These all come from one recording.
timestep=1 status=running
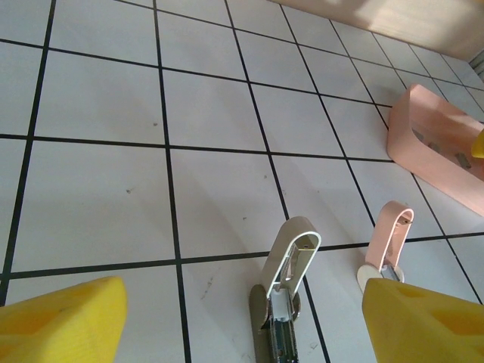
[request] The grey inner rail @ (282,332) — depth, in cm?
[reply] 19.4 centimeters.
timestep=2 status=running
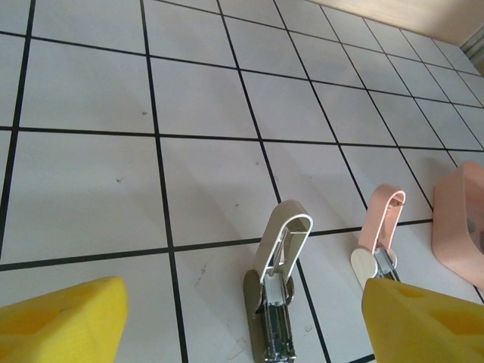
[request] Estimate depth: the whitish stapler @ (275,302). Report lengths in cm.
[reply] 19.8 centimeters.
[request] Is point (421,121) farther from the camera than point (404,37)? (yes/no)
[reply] No.
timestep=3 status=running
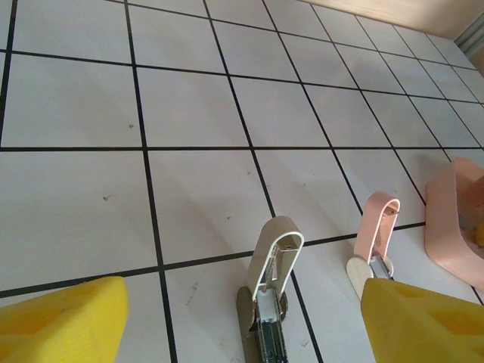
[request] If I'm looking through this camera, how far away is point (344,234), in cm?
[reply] 27.7 centimeters.
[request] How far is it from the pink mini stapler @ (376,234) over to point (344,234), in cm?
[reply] 4.0 centimeters.
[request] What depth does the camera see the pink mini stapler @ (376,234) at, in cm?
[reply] 23.9 centimeters.
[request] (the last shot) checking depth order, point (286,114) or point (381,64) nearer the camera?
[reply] Point (286,114).
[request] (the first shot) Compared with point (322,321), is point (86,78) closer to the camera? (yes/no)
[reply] No.
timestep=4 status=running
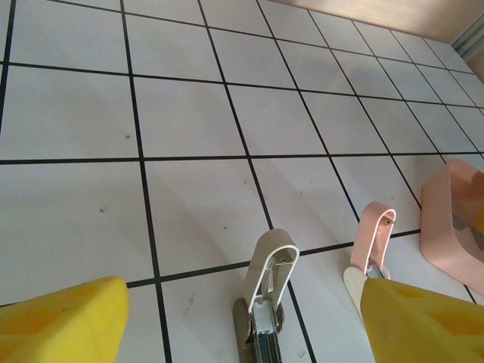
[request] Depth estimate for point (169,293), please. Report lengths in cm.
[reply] 20.4 centimeters.
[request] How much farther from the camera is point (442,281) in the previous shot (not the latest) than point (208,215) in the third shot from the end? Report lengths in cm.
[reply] 5.5 centimeters.
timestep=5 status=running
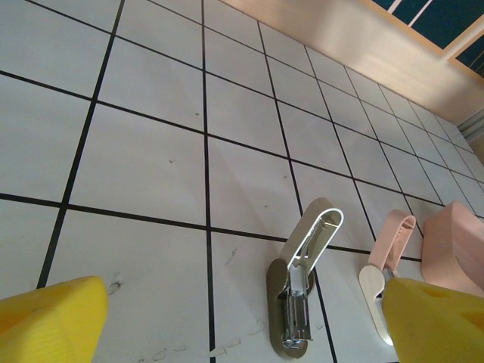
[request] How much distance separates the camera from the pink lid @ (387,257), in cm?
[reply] 27.4 centimeters.
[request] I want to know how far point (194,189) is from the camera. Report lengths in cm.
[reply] 24.5 centimeters.
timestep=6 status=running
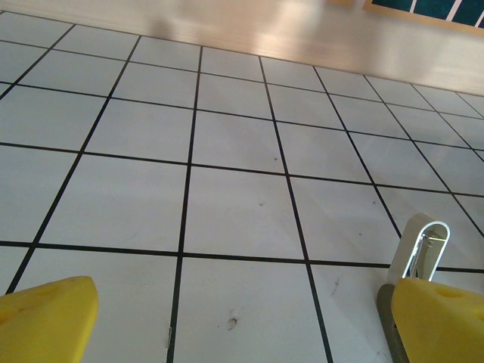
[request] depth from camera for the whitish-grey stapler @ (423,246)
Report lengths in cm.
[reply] 20.0 centimeters.
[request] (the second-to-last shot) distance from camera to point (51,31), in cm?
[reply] 26.2 centimeters.
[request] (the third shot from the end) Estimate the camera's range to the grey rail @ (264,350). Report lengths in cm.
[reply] 19.0 centimeters.
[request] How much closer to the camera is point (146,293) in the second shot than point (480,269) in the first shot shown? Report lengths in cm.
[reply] 13.5 centimeters.
